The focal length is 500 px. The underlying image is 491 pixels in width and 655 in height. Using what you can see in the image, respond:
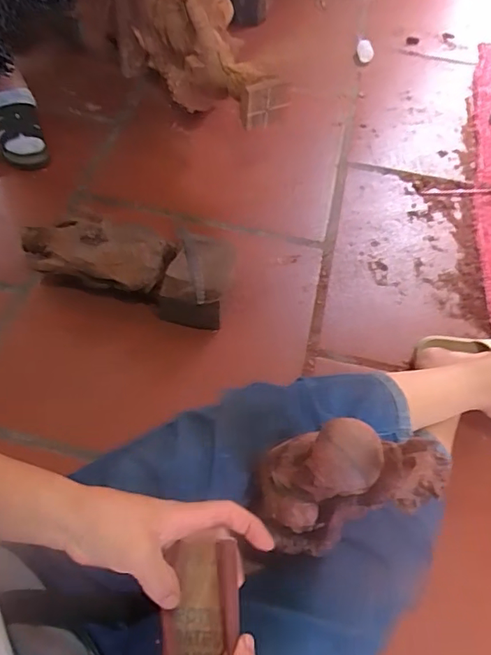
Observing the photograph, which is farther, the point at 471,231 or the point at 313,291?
the point at 471,231

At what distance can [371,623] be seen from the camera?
45.1 centimetres

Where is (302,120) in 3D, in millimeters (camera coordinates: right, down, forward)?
(135, -491, 1221)

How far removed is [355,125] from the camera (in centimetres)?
123.4

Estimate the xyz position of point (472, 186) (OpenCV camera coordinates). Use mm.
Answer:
(499, -310, 1140)

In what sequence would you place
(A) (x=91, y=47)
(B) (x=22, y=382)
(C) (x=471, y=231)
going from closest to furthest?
(B) (x=22, y=382), (C) (x=471, y=231), (A) (x=91, y=47)

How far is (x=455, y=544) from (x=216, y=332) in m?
0.477

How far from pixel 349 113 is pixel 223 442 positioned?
3.313ft

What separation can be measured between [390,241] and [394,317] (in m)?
0.190

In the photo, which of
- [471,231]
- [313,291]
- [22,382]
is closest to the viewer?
[22,382]

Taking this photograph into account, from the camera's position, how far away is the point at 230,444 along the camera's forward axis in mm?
522

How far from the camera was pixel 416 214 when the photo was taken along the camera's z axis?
1083 mm

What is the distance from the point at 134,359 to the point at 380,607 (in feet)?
1.796

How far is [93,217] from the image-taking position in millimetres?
881

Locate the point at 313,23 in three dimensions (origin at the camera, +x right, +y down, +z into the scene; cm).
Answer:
(19.0, -85.9, 146.2)

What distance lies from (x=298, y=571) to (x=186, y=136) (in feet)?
3.159

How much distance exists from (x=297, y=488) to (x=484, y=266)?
76.3cm

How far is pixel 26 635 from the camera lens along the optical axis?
0.362 meters

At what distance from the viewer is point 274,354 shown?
0.863 metres

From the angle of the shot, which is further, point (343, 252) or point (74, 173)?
point (74, 173)

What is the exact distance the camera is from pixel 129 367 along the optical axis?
85.5 cm

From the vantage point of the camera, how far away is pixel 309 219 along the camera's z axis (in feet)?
3.432
